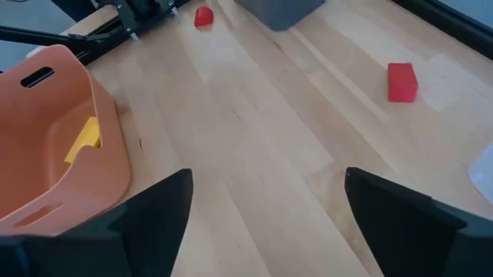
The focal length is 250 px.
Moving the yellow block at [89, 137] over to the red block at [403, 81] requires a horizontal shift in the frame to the right.
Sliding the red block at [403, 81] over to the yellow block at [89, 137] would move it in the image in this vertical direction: down.
